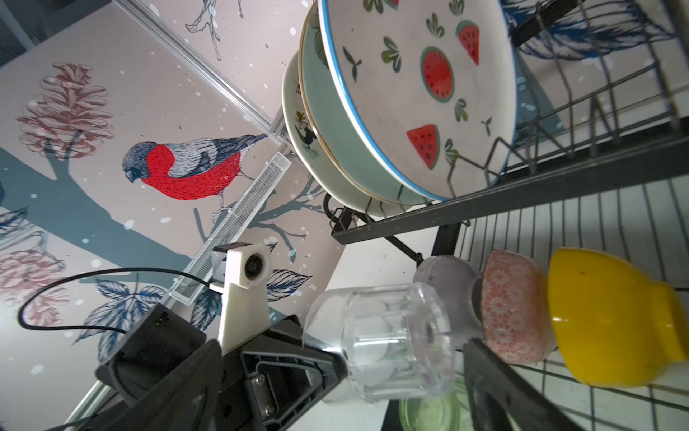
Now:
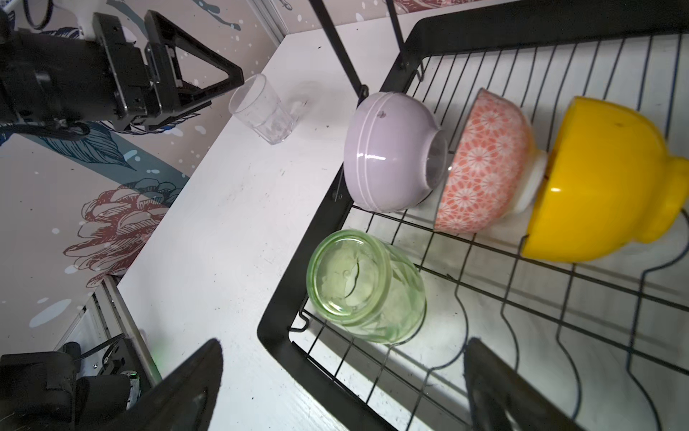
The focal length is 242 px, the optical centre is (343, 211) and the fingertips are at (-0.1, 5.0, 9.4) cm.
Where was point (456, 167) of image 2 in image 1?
[485, 313]
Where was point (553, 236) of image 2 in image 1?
[581, 361]
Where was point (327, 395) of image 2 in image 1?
out of view
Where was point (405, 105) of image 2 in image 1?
[450, 265]
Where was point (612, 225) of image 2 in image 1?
[616, 348]
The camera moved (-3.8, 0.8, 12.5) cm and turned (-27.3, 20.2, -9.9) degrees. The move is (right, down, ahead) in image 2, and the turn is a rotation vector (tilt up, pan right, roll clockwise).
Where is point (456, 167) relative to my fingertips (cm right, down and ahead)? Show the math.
Same point in image 1: (485, 313)
Lens distortion: small
With the camera's turn undone = (485, 313) rotated by (27.3, -20.2, 9.9) degrees = (373, 199)
Parallax in x = 373 - 456 = -83 px
Pixels from centre = 373 - 343 = 30 px
Depth = (focal length * move right - pixels from centre * move ahead) / parallax = (242 * (-3.8) - 30 * 12.5) / (-83) = (-919.6 - 375) / (-83) = -1294.6 / (-83) = 15.6 cm
Right of the camera ≈ 7.3 cm
Down from the camera ≈ -2.7 cm
Offset = (right, down, depth) - fingertips = (7.3, -2.7, 15.6) - (-0.1, 5.0, 9.4) = (7.4, -7.7, 6.2) cm
Between the fingers? no
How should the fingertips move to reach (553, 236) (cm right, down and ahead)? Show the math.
Same point in image 1: (581, 361)
Lens distortion: small
With the camera's turn undone = (581, 361) rotated by (27.3, -20.2, 9.9) degrees = (421, 235)
Parallax in x = 421 - 553 = -132 px
Pixels from centre = 421 - 343 = 78 px
Depth = (focal length * move right - pixels from centre * move ahead) / parallax = (242 * (-3.8) - 78 * 12.5) / (-132) = (-919.6 - 975) / (-132) = -1894.6 / (-132) = 14.4 cm
Right of the camera = (x - centre x) * depth / focal length = (553 - 343) * 14.4 / 242 = 12.5 cm
Down from the camera = (y - centre y) * depth / focal length = (236 - 211) * 14.4 / 242 = 1.5 cm
Offset = (right, down, depth) - fingertips = (12.5, 1.5, 14.4) - (-0.1, 5.0, 9.4) = (12.6, -3.5, 5.0) cm
Between the fingers? no
